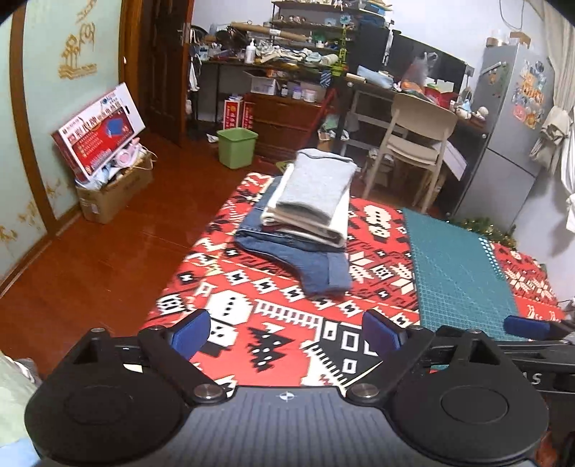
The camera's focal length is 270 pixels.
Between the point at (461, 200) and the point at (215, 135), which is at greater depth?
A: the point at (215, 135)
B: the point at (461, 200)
A: the point at (215, 135)
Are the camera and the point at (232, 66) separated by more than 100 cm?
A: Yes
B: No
A: Yes
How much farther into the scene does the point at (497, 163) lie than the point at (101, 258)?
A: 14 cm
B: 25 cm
B: 25 cm
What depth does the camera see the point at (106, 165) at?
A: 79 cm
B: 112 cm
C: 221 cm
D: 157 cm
B: 112 cm
